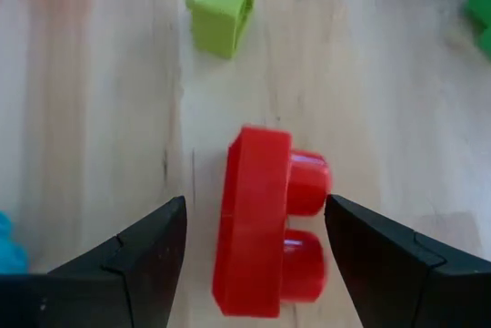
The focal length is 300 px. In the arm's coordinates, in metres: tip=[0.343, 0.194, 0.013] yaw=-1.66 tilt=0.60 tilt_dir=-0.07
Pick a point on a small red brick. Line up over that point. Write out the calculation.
Small red brick: at (263, 227)
Going straight down, the gripper lands at: (264, 212)
Error right in the picture ≈ -0.001 m
Error up in the picture ≈ -0.006 m
Picture right, in the arm's axes = (cos(yaw), sin(yaw)) = (cos(-1.66), sin(-1.66)) = (-0.089, -0.996)
Picture up, in the arm's axes = (-sin(yaw), cos(yaw)) = (0.996, -0.089)
Move = error right * picture right + error up * picture up = -0.001 * (-0.089, -0.996) + (-0.006) * (0.996, -0.089) = (-0.006, 0.002) m
New position = tip + move = (0.343, 0.194) + (-0.006, 0.002) = (0.337, 0.196) m
Distance to move = sqrt((-0.006)^2 + 0.002^2) = 0.006 m
Lined up already (within 0.02 m)? 0.006 < 0.02, so yes
